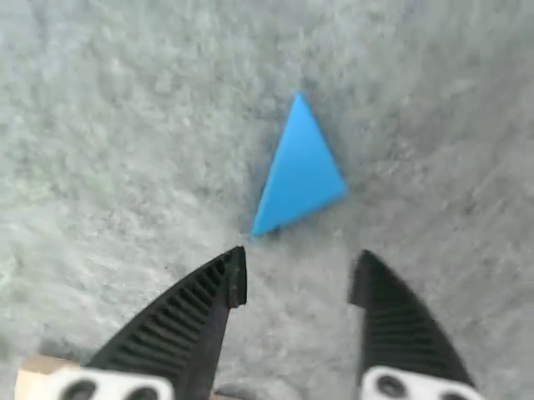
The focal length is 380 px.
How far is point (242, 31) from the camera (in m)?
0.11
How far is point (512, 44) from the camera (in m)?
0.11
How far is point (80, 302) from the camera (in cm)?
14.1
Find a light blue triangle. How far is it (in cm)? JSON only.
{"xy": [300, 171], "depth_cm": 11.5}
